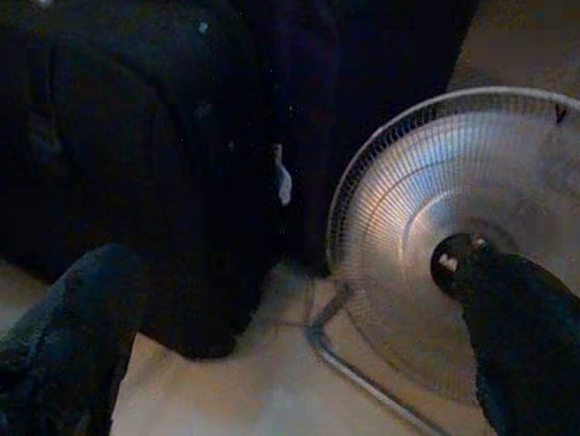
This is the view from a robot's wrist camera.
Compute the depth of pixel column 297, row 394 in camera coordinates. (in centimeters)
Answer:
78.3 cm
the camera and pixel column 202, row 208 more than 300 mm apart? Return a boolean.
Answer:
True
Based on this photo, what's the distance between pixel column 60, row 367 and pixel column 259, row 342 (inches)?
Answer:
31.8 in
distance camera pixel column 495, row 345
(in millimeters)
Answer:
87 mm
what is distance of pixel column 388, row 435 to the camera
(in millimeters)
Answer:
737 mm
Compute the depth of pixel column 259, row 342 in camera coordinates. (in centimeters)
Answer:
84.3 cm
